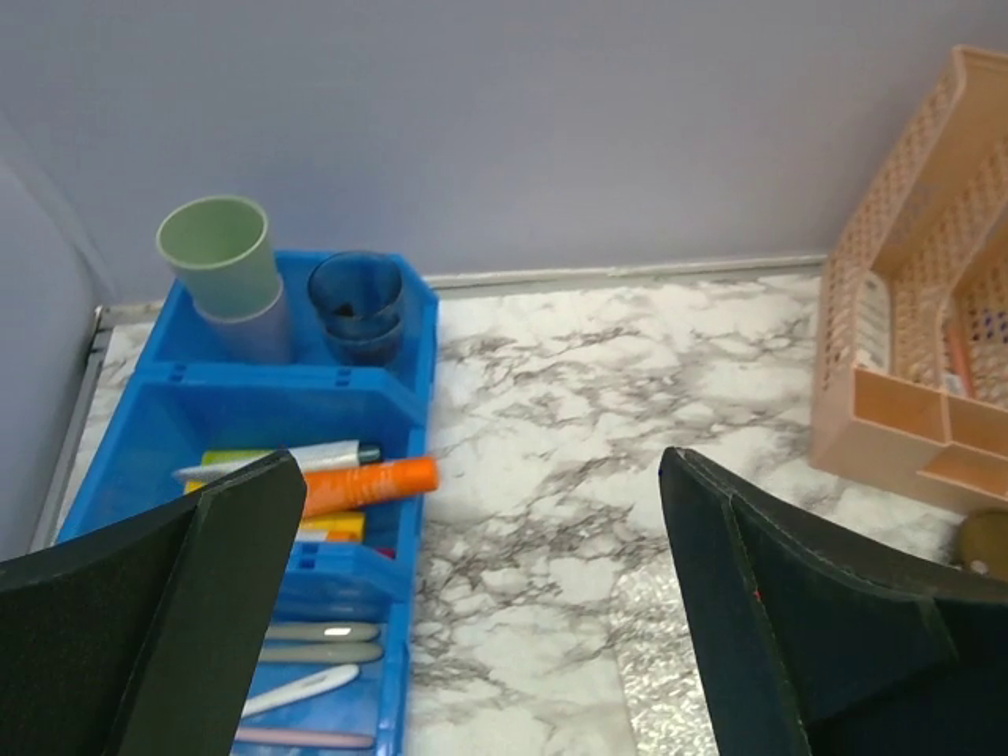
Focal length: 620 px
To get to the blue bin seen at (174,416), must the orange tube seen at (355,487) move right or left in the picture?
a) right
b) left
b

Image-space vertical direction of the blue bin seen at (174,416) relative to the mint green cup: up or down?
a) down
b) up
a

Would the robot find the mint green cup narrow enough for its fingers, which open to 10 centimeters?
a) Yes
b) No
a

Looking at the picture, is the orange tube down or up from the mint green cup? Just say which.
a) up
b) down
b

